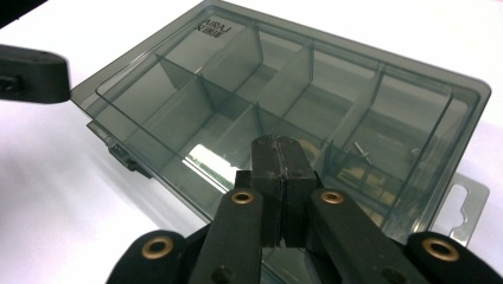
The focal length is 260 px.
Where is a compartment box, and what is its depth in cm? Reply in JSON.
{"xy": [237, 76], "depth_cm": 20.8}
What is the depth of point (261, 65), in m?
0.224
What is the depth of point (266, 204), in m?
0.079
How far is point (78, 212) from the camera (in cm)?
18.2
